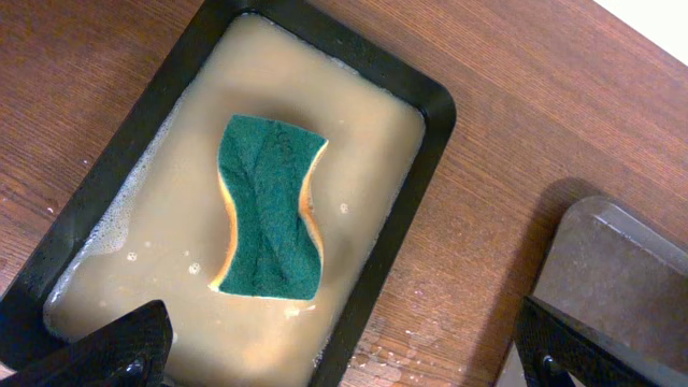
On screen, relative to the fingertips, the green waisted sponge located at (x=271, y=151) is higher.
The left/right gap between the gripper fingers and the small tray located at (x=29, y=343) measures 0.182 metres left.
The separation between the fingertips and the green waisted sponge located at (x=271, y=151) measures 0.155 metres.
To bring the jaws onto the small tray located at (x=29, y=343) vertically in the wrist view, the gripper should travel 0.094 metres down.
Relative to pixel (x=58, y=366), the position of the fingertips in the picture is higher.
